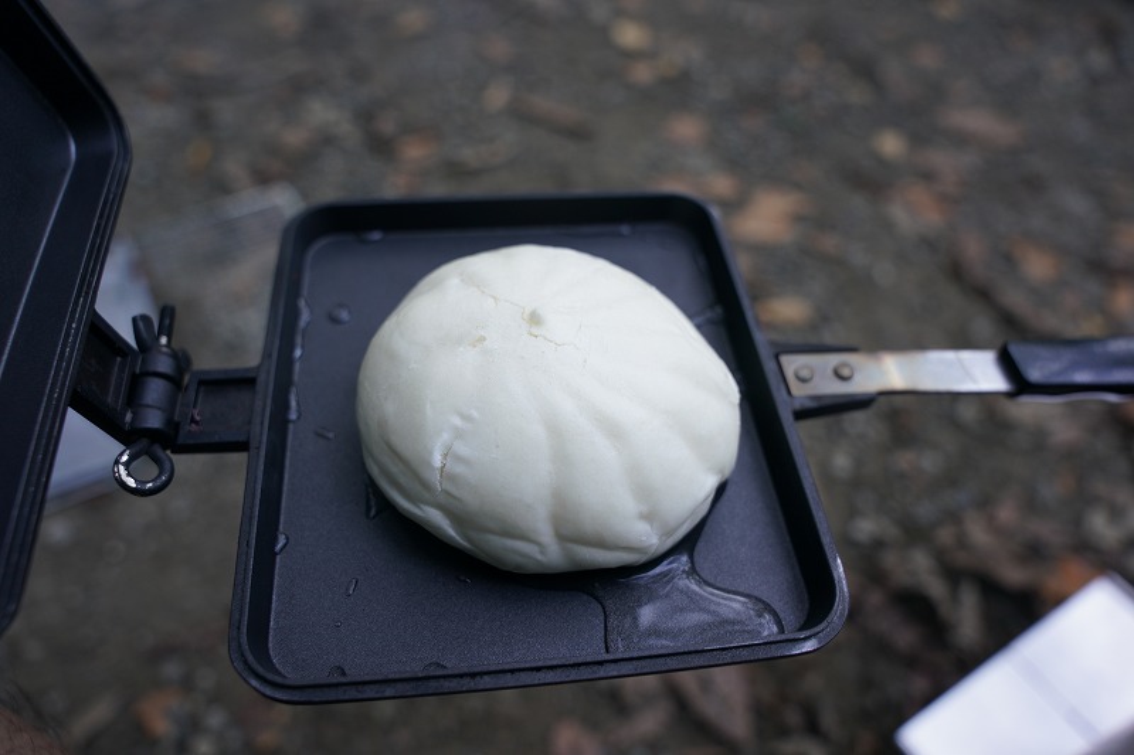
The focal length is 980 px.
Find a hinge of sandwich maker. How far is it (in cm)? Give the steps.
Location: (158, 400)
Edge pixels: (82, 357), (247, 448)
Size in the image = sqrt((247 - 82)**2 + (448 - 357)**2) = 188 px
Real size ~ 4.7 cm
Depth = focal length * real size / size in the image = 980 * 4.7 / 188 = 24.5 cm
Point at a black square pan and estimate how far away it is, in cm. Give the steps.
Location: (442, 598)
Edge pixels: (251, 453), (825, 526)
Size in the image = sqrt((825 - 251)**2 + (526 - 453)**2) = 579 px
Real size ~ 14.9 cm
Depth = focal length * real size / size in the image = 980 * 14.9 / 579 = 25.2 cm
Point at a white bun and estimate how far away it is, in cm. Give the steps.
Location: (547, 412)
Edge pixels: (363, 367), (734, 458)
Size in the image = sqrt((734 - 363)**2 + (458 - 367)**2) = 382 px
Real size ~ 9.4 cm
Depth = focal length * real size / size in the image = 980 * 9.4 / 382 = 24.1 cm
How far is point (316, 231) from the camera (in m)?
0.30
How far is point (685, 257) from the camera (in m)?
0.31
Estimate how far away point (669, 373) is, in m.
0.25
